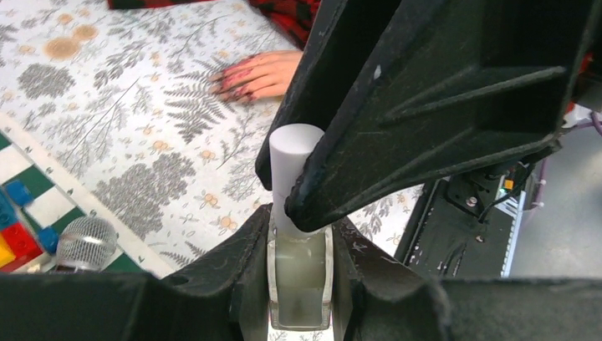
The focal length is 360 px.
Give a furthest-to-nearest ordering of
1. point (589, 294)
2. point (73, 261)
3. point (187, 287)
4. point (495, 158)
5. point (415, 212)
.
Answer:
point (415, 212), point (73, 261), point (495, 158), point (187, 287), point (589, 294)

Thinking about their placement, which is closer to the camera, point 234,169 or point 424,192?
point 234,169

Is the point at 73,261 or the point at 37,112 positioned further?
the point at 37,112

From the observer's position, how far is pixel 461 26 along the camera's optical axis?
7.8cm

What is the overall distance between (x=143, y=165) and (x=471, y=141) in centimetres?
40.8

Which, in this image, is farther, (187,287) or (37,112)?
(37,112)

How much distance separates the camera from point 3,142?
0.408 metres

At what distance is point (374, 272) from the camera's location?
81 millimetres

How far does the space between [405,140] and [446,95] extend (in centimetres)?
1.5

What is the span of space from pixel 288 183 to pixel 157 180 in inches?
14.56

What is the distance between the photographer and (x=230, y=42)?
22.13 inches

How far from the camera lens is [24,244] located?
32.2cm

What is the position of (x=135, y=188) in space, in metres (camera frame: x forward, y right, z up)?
(0.419, -0.193, -0.021)

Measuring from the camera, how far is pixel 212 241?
1.346 ft

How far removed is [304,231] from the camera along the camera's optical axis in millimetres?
101

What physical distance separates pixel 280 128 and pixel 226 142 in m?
0.386

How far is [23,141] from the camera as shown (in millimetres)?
414

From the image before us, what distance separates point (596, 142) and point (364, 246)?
30.30 inches

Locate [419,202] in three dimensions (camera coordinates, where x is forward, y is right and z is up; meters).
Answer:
(0.500, 0.165, -0.045)

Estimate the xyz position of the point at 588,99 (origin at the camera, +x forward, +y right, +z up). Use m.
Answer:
(0.096, 0.079, 0.019)

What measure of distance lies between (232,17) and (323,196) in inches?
22.48

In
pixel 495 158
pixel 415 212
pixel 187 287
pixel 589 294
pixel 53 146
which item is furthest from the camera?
pixel 415 212

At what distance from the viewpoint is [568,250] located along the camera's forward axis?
0.518 metres
